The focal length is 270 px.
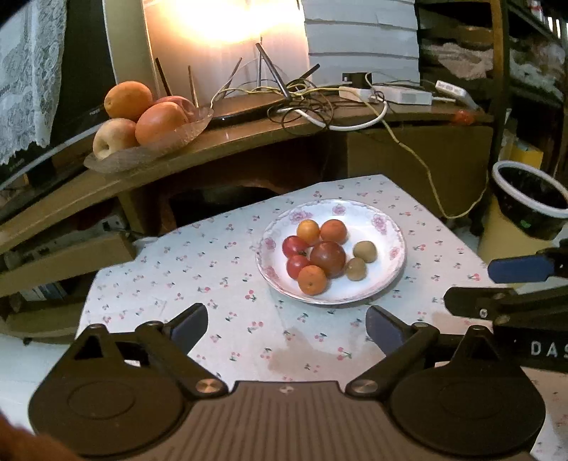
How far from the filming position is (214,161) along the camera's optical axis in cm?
49.7

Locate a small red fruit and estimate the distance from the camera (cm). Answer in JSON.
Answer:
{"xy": [464, 117], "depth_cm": 42.1}

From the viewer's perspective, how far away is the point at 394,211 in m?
0.386

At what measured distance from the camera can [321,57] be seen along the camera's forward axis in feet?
1.958

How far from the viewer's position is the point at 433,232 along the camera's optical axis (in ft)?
1.110

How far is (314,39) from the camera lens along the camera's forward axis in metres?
0.560

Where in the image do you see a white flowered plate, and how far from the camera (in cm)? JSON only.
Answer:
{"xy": [385, 280], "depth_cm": 25.9}

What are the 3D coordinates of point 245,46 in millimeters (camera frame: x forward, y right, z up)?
(578, -111, 558)

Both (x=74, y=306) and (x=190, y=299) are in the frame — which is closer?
(x=190, y=299)

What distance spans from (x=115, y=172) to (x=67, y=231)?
192 millimetres

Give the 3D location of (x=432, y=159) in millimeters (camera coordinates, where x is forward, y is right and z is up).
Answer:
(477, 311, 183)

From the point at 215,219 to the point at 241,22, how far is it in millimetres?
587

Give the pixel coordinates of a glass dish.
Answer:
(149,151)

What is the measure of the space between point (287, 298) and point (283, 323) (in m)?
0.032

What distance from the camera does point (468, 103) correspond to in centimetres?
51.5

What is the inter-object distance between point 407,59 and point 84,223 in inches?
38.50

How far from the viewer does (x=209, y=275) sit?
0.345 metres

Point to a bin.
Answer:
(529, 209)

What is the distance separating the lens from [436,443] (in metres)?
0.033

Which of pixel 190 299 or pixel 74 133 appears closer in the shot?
pixel 190 299
